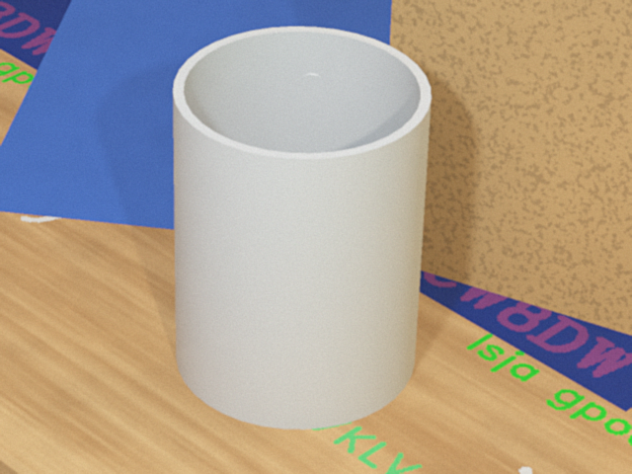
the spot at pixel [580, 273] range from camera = 75.3cm
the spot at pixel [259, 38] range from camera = 71.5cm
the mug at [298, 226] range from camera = 67.0cm
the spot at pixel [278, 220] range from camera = 66.9cm
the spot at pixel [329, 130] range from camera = 73.6cm
